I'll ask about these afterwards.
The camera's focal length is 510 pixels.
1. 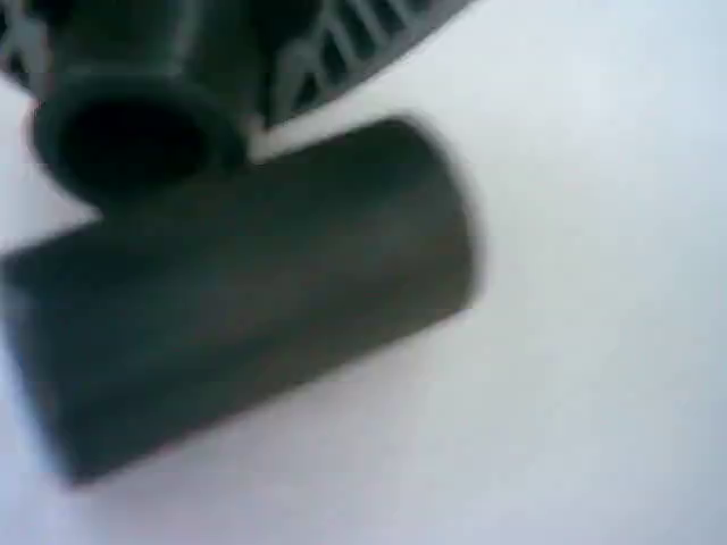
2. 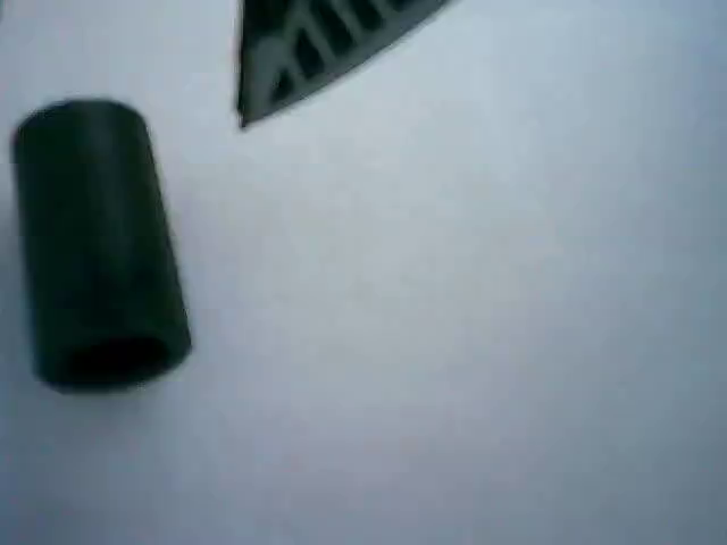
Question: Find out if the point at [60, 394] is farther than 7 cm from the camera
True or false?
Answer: true

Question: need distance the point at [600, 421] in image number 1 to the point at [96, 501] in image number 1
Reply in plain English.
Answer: That's roughly 6.8 cm.

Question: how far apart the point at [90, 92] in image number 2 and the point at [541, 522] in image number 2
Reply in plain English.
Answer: Estimated: 12.4 cm.

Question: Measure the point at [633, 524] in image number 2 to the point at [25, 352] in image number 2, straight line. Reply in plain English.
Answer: Roughly 12.6 cm.

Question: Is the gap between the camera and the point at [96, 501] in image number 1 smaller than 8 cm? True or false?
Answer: true

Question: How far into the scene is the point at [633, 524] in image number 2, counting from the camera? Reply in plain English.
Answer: About 10.9 cm from the camera.

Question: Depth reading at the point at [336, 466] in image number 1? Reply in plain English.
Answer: The depth is 6.8 cm.

